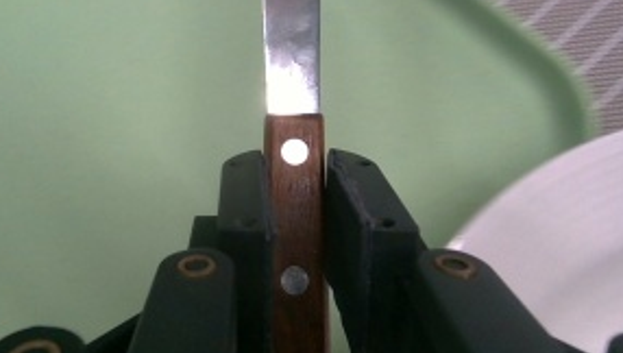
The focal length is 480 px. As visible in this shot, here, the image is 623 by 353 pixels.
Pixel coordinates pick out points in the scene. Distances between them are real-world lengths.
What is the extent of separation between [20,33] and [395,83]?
0.151 metres

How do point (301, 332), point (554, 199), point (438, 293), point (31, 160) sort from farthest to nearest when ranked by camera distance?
point (31, 160)
point (554, 199)
point (301, 332)
point (438, 293)

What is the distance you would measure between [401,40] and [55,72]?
0.136m

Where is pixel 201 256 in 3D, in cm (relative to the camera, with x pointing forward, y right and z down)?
(7.1, -1.7, 1.2)

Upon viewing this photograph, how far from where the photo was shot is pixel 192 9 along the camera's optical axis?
18.3 cm

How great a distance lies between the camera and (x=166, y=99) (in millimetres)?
176

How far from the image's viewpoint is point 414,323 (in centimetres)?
7.3

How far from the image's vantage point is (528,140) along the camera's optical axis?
0.580 feet

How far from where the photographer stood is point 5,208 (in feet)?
0.542

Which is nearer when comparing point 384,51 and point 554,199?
point 554,199

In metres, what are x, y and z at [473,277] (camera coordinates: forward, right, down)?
(0.071, 0.023, 0.014)

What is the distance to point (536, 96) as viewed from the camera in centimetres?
17.8

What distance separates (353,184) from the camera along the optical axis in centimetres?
8.8

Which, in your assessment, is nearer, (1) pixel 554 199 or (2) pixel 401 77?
(1) pixel 554 199

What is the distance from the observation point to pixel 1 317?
158mm

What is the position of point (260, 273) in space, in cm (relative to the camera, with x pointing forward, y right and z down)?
(7.3, -0.8, 1.5)

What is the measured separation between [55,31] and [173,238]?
0.324 ft

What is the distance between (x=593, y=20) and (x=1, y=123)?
23.0 centimetres

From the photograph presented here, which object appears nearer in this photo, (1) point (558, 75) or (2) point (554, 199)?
(2) point (554, 199)

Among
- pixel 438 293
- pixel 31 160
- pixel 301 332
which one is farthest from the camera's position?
pixel 31 160

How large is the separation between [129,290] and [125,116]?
0.213 ft

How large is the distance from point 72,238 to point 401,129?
0.126 metres

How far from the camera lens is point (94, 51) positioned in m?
0.178
